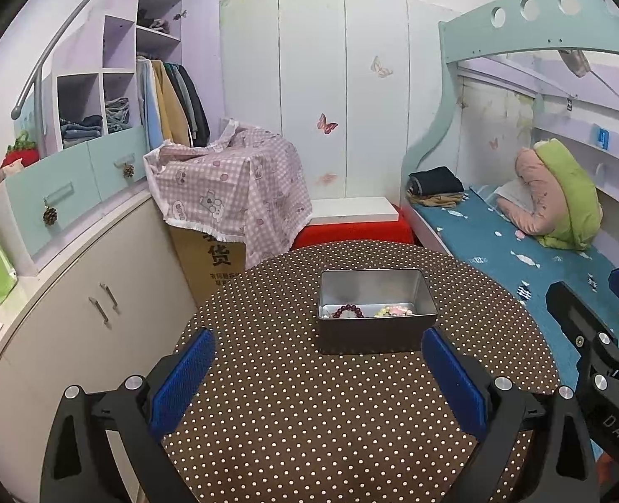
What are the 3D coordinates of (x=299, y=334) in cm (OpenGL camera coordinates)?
(-1.5, -11.8, -35.5)

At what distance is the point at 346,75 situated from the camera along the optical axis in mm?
1315

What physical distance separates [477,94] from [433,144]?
1.805ft

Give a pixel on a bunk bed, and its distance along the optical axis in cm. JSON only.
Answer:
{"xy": [507, 244], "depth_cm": 101.8}

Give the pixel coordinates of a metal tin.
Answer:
(376, 311)

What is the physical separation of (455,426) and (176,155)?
1245mm

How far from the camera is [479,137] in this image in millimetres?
1431

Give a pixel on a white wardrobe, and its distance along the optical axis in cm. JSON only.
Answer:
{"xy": [315, 85], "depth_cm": 135.7}

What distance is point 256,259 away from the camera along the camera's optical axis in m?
0.989

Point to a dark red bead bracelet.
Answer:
(349, 311)

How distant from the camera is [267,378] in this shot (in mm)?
294

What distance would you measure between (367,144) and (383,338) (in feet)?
4.962

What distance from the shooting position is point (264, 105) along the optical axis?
4.651 feet

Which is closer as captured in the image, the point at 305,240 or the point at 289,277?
the point at 289,277

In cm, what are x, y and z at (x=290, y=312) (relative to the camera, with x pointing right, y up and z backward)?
(-3.1, -9.4, -39.4)

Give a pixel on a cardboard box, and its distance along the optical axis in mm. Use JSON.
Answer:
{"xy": [208, 261], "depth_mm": 1125}

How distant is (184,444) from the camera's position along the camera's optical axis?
0.207 m

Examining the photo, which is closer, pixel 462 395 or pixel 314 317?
pixel 462 395

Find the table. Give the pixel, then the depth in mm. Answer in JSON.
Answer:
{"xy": [319, 428], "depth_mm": 231}

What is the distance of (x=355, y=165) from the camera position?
1624 mm

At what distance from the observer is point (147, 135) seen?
939 mm

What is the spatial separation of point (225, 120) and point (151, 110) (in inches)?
21.12

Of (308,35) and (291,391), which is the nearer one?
(291,391)
